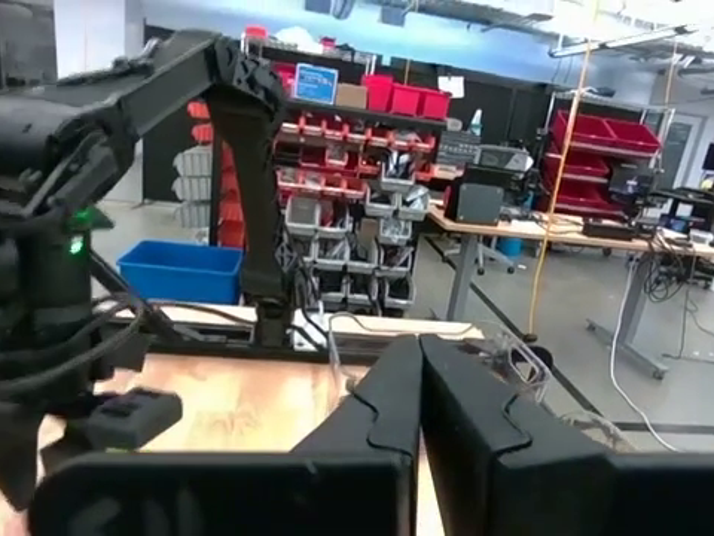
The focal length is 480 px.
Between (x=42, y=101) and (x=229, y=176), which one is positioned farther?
(x=229, y=176)

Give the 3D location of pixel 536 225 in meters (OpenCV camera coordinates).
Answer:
(0.947, -0.224, 2.501)

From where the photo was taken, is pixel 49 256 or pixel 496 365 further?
pixel 496 365

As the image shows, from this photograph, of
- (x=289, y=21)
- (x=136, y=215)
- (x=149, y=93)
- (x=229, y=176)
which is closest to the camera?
(x=149, y=93)

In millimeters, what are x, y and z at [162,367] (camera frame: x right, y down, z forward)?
(-264, 135, 656)

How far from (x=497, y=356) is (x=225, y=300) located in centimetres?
164.5

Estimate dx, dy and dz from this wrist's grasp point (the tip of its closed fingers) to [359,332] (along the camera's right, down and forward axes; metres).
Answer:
(-0.009, 0.086, 0.670)

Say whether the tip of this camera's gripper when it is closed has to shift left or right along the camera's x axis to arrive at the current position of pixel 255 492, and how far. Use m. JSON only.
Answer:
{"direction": "left", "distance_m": 0.021}

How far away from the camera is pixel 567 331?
3272mm

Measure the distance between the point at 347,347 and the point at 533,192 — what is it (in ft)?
8.713

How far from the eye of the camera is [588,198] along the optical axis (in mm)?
3900

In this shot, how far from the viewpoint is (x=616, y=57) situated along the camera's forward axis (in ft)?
16.222

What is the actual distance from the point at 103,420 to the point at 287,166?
2.078 m

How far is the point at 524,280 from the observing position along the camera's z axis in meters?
4.201

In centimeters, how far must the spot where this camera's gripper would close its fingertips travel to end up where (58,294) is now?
28.0

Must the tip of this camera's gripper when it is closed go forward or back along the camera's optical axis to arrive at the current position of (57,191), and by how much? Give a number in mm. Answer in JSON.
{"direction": "forward", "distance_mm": 175}

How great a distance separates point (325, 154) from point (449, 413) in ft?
7.500

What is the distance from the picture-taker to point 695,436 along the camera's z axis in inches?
87.60

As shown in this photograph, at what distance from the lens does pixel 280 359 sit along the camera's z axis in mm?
709

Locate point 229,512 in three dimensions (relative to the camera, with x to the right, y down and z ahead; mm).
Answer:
(-9, 18, 35)

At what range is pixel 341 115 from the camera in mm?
2179

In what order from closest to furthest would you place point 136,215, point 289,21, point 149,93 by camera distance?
point 149,93
point 136,215
point 289,21

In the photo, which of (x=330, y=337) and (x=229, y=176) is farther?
(x=229, y=176)

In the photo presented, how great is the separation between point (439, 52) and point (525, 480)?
17.548ft

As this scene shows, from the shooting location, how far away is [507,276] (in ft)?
13.913

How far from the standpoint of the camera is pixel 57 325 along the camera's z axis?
0.305 metres

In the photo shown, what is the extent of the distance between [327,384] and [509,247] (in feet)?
14.384
